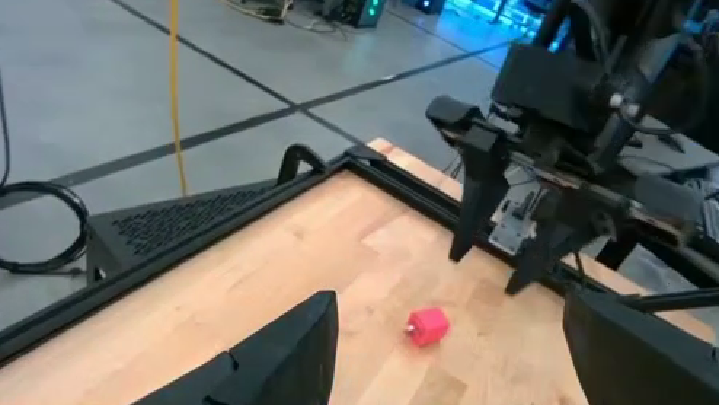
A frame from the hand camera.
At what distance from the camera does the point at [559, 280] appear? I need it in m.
0.738
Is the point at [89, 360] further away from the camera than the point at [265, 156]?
no
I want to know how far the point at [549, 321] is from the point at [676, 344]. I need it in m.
0.663
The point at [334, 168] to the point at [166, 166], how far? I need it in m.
1.573
